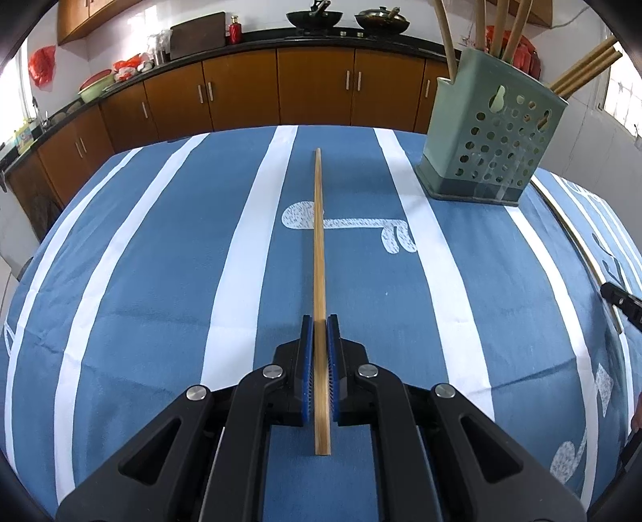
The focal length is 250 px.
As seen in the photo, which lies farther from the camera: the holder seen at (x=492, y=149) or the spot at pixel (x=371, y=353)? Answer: The holder seen at (x=492, y=149) is the farther one.
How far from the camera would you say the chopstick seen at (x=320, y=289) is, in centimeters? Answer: Roughly 13.8 centimeters.
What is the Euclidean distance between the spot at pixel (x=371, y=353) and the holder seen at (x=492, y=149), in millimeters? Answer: About 196 millimeters.
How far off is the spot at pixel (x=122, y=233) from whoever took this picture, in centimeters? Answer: Approximately 17.5 centimeters.
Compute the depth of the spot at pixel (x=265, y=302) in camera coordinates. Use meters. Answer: Estimated at 0.139 meters.
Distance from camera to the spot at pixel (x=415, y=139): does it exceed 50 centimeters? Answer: No.
